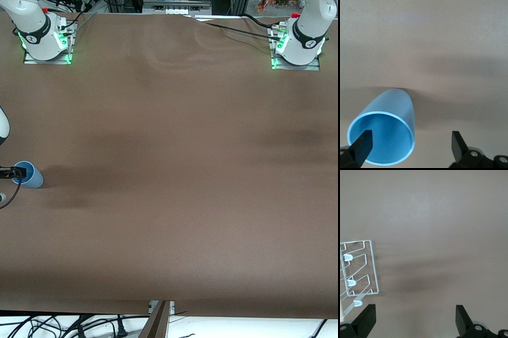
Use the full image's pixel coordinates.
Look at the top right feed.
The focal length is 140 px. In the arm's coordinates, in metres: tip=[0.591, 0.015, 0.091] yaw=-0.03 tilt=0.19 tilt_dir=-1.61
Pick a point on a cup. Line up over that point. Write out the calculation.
Cup: at (384, 135)
Spot straight below the gripper: (413, 133)
Error right in the image ≈ -0.047 m
Error up in the image ≈ -0.032 m
Image right, in the arm's axes = (cos(yaw), sin(yaw)) = (cos(-0.03), sin(-0.03)) = (1.000, -0.030)
Image up, in the arm's axes = (-sin(yaw), cos(yaw)) = (0.030, 1.000)
Move = error right × image right + error up × image up = -0.047 × (1.000, -0.030) + (-0.032) × (0.030, 1.000) = (-0.048, -0.031) m
Goal = tip + move = (0.591, 0.015) + (-0.048, -0.031) = (0.543, -0.016) m
Length of the move = √((-0.048)² + (-0.031)²) = 0.057 m
Lined up already (within 0.02 m)? 0.057 ≥ 0.02, so no
